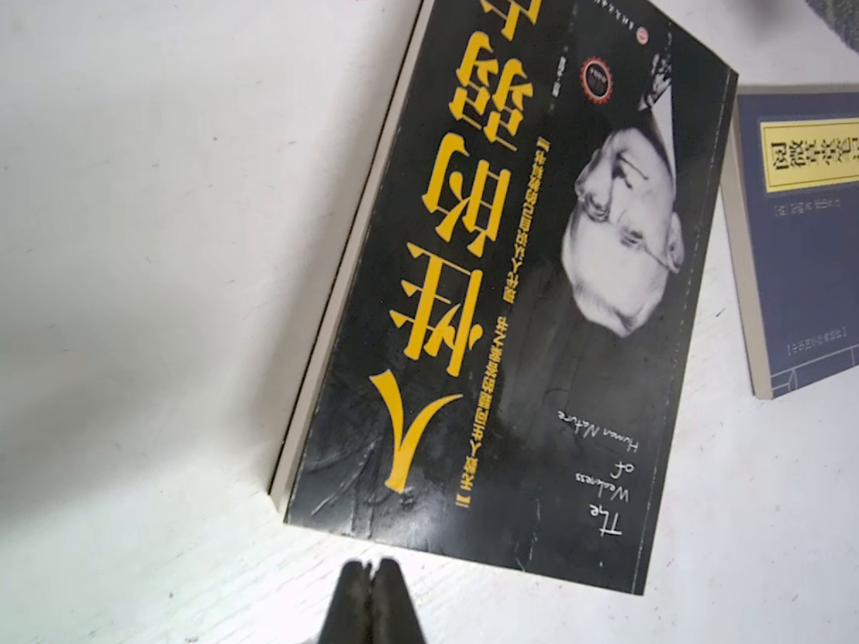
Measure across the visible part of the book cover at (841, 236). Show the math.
Actual span ~ 12.9 cm
Edge pixels: (827, 93), (854, 365)
Apparent span = sqrt((854 - 827)**2 + (365 - 93)**2) = 273 px
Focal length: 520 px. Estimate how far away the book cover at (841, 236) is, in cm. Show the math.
Depth = focal length * actual span / apparent span = 520 * 12.9 / 273 = 24.6 cm
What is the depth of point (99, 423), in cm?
14.0
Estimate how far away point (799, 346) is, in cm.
24.4
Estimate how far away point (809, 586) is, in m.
0.251
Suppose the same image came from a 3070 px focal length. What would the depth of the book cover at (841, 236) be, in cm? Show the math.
Depth = focal length * actual span / apparent span = 3070 * 12.9 / 273 = 145.1 cm
